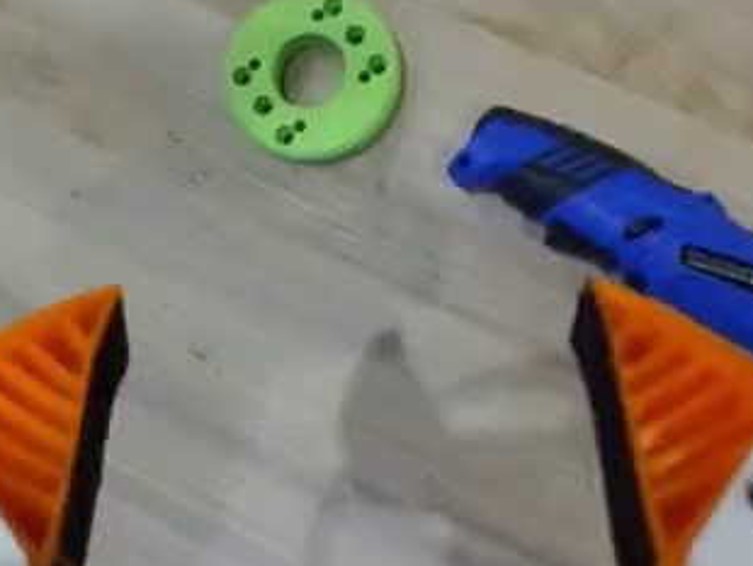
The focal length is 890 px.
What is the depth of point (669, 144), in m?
0.429
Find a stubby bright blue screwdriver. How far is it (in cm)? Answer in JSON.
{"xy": [623, 217], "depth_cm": 39.0}
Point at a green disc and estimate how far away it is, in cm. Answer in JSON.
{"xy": [309, 18], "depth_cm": 44.4}
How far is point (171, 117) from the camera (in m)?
0.474
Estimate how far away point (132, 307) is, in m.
0.469
